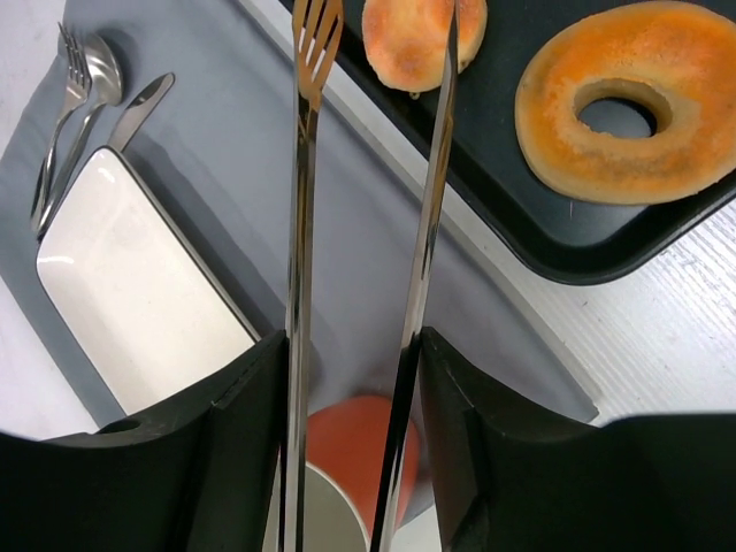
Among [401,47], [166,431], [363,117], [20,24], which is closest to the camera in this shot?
[166,431]

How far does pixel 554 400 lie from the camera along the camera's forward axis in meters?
0.24

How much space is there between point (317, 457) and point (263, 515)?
10.5cm

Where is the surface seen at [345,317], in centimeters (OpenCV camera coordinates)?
(-1.6, 2.5, 29.8)

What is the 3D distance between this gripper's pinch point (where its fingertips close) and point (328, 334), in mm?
160

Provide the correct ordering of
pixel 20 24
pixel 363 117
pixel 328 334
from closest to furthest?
pixel 363 117 < pixel 328 334 < pixel 20 24

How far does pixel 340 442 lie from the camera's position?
0.748ft

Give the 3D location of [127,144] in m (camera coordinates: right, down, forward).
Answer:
(-0.193, -0.107, 0.358)

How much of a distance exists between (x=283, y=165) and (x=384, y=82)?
0.307ft

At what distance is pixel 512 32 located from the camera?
23.3 centimetres

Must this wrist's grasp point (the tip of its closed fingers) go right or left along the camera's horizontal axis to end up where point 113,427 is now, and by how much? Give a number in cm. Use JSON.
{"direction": "left", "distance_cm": 3.8}

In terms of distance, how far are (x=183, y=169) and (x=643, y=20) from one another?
0.30 meters

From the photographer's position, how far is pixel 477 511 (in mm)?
66

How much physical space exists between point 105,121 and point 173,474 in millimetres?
388

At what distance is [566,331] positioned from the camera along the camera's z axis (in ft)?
0.80

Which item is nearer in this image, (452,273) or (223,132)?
(452,273)

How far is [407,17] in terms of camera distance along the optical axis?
219mm

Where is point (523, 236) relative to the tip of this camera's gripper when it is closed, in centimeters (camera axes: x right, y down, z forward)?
(8.5, -4.1, 8.5)

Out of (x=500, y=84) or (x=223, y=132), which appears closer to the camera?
(x=500, y=84)

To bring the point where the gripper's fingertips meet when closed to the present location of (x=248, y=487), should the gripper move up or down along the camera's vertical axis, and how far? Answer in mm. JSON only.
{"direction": "down", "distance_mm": 25}

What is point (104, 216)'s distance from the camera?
34.8 centimetres

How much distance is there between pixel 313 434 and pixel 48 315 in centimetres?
34.3

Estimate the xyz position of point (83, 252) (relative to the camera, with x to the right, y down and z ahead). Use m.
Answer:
(-0.236, -0.022, 0.370)

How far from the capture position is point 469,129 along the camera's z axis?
24.9 cm

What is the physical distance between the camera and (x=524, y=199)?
0.796 ft

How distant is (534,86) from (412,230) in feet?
0.32

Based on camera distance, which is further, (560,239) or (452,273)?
(452,273)
